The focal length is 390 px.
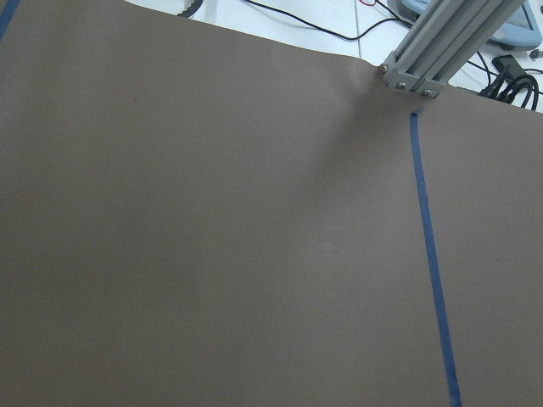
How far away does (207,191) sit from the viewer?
0.318m

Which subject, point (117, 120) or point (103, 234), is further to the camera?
point (117, 120)

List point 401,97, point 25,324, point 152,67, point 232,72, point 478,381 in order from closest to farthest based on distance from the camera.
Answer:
point 25,324 → point 478,381 → point 152,67 → point 232,72 → point 401,97

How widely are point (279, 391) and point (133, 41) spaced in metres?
0.320

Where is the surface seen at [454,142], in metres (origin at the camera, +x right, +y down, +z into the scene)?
(0.197, -0.068, 0.426)

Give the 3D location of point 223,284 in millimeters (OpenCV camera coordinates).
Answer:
(-35, 58, 289)

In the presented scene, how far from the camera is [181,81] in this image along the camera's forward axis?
1.170 feet

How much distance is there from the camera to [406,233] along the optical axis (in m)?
0.356

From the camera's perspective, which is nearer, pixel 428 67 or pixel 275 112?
pixel 275 112

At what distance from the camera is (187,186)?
0.315m

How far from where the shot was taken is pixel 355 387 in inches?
11.13

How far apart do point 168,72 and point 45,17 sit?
115 mm

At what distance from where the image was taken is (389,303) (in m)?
0.320

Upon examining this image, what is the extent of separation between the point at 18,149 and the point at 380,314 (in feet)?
0.987

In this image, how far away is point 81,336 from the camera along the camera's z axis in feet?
0.817

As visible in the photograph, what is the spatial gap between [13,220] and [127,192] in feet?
0.249

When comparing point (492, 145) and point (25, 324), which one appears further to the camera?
point (492, 145)

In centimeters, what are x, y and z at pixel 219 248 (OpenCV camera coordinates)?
(-4.0, 3.2, 30.0)

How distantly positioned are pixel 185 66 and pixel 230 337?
0.800ft

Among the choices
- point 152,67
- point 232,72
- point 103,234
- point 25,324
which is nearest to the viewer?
point 25,324

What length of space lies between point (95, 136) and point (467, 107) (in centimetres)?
39.9

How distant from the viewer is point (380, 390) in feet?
0.940

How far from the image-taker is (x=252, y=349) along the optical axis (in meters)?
0.275
